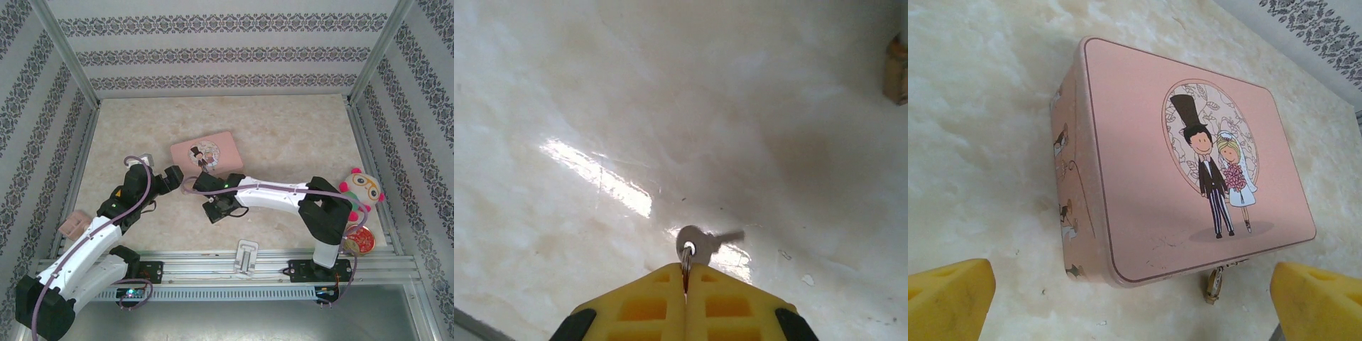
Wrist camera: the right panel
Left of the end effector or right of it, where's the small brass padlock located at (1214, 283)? right
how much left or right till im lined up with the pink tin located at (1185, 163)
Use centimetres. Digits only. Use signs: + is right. +4.0
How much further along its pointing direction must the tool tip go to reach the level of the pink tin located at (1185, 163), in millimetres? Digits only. 128
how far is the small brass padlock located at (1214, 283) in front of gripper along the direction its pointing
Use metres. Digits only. 0.133
